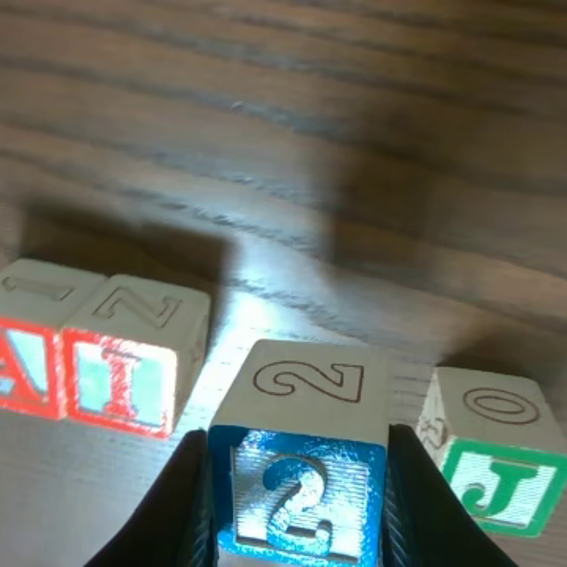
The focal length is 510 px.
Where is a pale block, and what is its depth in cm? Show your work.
Location: (137, 329)
Endpoints: (117, 429), (147, 279)
Size in the image = √((147 - 117)² + (429 - 279)²) = 153 px
Real size ≈ 4.1 cm
Depth = focal length · real size / size in the image = 510 · 4.1 / 153 = 13.7 cm
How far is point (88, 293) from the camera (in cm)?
14.0
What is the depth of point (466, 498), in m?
0.130
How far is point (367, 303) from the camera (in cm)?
14.3
